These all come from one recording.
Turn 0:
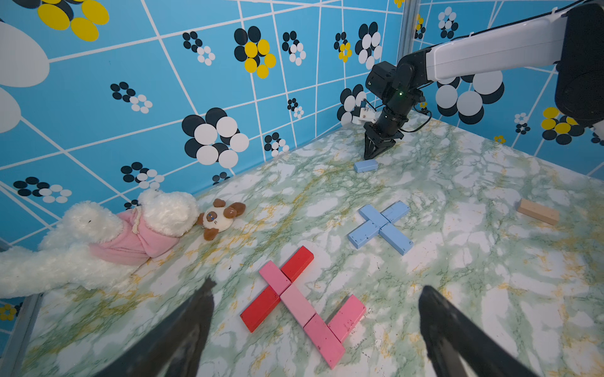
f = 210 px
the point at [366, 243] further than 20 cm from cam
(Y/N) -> Y
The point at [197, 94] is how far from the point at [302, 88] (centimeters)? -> 30.1 cm
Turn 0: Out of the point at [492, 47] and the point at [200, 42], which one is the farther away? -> The point at [200, 42]
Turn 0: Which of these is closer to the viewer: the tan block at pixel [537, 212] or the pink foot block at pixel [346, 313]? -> The pink foot block
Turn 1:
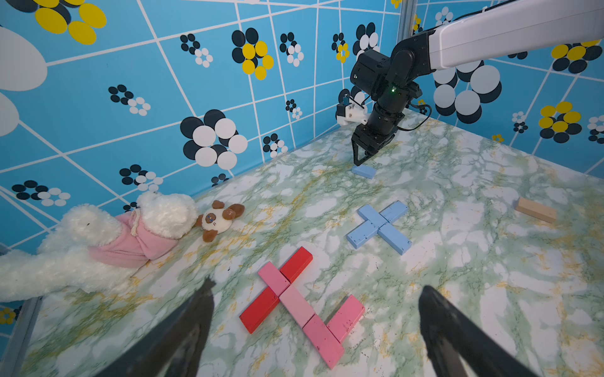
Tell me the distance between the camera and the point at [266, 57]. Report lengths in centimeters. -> 57.0 cm
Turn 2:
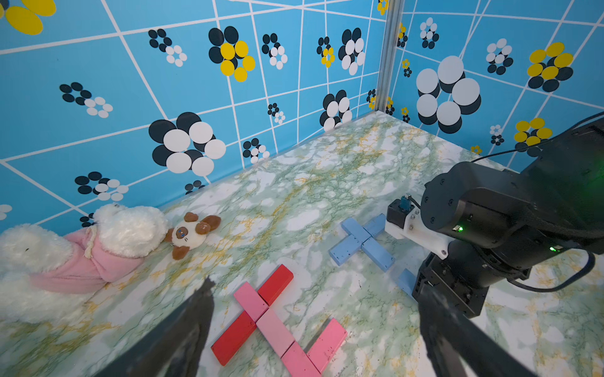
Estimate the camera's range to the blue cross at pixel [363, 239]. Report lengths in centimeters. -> 43.3 cm
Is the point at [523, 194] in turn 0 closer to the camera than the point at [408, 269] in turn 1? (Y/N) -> N
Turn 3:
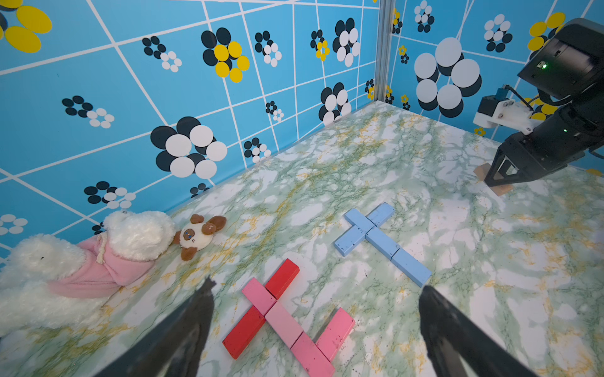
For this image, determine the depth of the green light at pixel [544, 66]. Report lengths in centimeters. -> 25.5 cm
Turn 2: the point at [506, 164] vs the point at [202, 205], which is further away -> The point at [506, 164]
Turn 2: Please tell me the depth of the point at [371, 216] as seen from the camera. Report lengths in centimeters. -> 49.4 cm
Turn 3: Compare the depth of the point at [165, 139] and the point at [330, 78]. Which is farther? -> The point at [330, 78]
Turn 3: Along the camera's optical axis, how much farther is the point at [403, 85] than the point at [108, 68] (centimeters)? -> 45.0 cm
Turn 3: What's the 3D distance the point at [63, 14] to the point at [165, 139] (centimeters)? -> 23.7 cm
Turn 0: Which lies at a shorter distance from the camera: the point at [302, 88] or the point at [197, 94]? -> The point at [197, 94]
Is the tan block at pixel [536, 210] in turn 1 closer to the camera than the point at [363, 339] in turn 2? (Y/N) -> N
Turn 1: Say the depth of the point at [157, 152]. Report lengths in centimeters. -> 52.5 cm
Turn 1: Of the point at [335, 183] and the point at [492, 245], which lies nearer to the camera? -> The point at [492, 245]
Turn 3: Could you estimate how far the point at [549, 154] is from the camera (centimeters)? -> 29.6 cm
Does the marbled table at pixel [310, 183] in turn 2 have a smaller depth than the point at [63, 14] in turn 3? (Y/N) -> N
